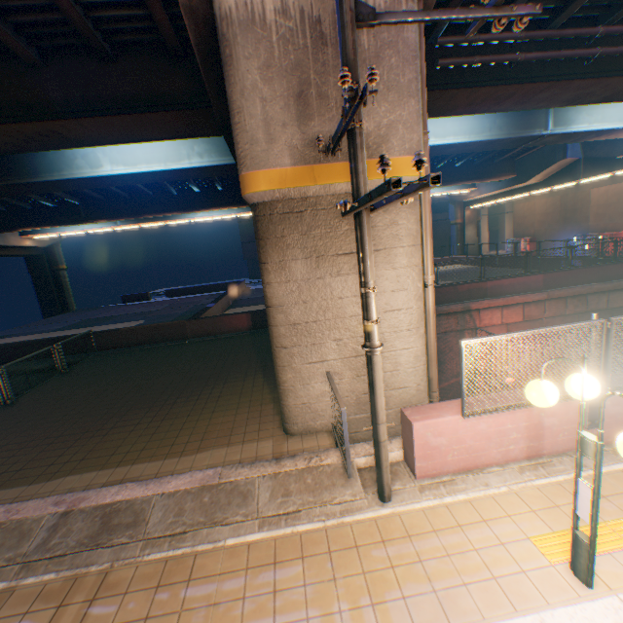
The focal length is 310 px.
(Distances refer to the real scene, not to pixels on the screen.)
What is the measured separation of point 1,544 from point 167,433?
2.76 meters

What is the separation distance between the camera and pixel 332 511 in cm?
448

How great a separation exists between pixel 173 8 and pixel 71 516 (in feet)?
34.1

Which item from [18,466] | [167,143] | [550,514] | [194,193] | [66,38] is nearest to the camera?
[550,514]

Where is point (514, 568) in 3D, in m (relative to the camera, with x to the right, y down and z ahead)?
(2.27, 2.87, 3.48)

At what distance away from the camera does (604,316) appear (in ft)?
55.3

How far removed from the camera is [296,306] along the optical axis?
569cm

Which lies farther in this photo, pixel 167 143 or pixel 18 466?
pixel 167 143

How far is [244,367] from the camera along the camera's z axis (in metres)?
10.3

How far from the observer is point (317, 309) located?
18.8ft

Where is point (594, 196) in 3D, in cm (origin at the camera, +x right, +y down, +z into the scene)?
(2430, -991, 2677)

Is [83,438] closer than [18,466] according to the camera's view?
No

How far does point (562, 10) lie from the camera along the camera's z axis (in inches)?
334

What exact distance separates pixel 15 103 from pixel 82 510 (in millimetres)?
10016

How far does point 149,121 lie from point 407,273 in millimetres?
8562

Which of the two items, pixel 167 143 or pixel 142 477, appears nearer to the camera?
pixel 142 477

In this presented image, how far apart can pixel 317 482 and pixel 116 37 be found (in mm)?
11100

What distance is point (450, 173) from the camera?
26078 mm

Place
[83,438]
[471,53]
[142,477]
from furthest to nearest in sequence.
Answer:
1. [471,53]
2. [83,438]
3. [142,477]

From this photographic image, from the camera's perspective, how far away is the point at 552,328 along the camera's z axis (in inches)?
175

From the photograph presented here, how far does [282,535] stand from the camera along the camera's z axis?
4215mm

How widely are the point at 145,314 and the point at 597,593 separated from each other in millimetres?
26856

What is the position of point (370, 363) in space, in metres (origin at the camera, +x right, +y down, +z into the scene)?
(0.78, 0.69, 4.13)
